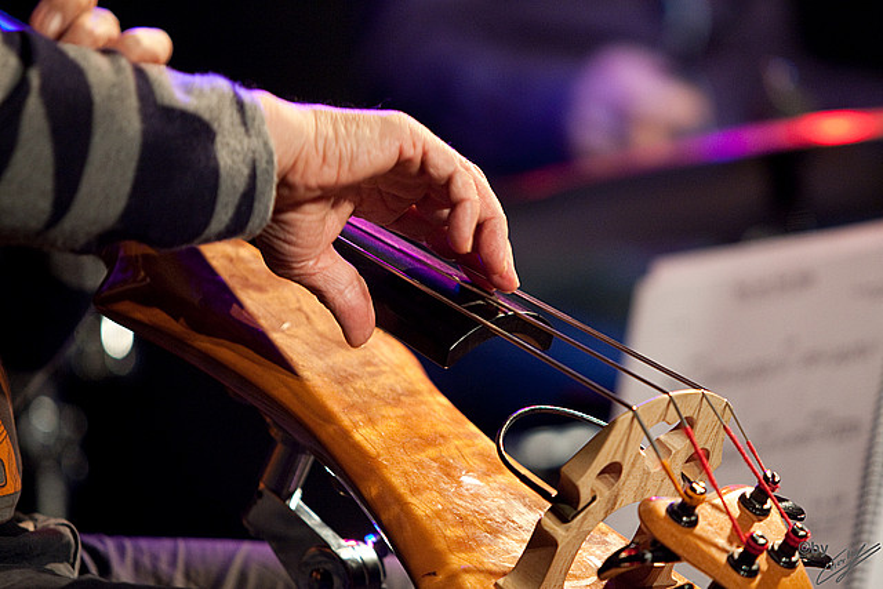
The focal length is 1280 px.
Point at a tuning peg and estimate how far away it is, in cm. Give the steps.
Pixel: (635, 559)
Endpoints: (598, 570), (679, 556)
Size in pixels = √((679 − 598)² + (570 − 556)²) = 82 px
Physical size ≈ 6.0 cm
Depth = focal length × physical size ÷ size in pixels = 1280 × 6.0 ÷ 82 = 93.7 cm
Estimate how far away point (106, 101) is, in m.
0.917
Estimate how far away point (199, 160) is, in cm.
95.0
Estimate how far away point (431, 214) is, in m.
1.222
